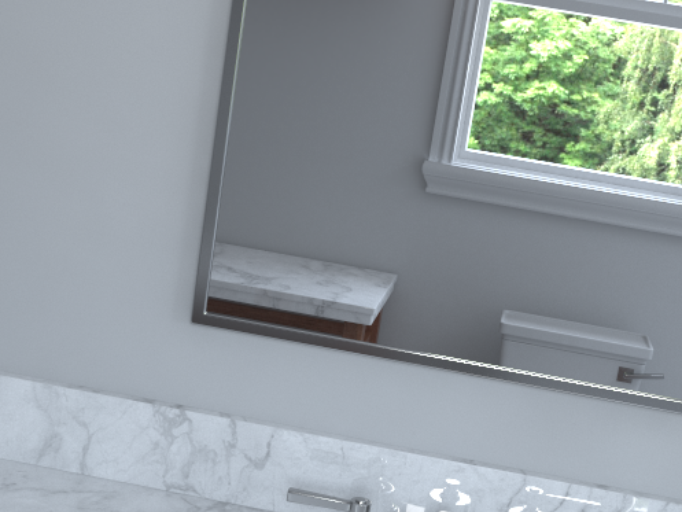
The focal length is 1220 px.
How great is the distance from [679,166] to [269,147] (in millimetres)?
475

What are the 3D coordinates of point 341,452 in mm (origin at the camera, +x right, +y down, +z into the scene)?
(0, 242, 1494)

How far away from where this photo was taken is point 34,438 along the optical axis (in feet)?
5.10

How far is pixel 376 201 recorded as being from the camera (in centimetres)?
143

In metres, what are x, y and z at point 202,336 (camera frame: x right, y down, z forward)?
(-0.17, 0.10, 1.52)

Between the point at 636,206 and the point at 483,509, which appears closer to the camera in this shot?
the point at 636,206

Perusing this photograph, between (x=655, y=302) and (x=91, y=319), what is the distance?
69 centimetres

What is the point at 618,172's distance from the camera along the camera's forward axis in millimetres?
1381

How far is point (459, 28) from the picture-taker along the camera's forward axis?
1385 mm

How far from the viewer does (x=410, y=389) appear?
1487mm

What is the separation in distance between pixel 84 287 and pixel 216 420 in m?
0.23

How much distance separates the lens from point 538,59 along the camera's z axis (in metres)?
1.38

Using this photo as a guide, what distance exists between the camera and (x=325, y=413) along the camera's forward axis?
151 cm

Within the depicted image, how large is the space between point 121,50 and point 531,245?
0.54m

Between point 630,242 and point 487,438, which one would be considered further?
point 487,438

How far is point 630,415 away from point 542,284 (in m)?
0.20

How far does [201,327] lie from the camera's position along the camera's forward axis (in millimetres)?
1517

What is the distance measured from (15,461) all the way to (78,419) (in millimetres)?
105

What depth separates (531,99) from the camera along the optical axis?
4.54 ft

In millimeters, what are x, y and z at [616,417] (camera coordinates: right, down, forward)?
(334, 196, 1452)
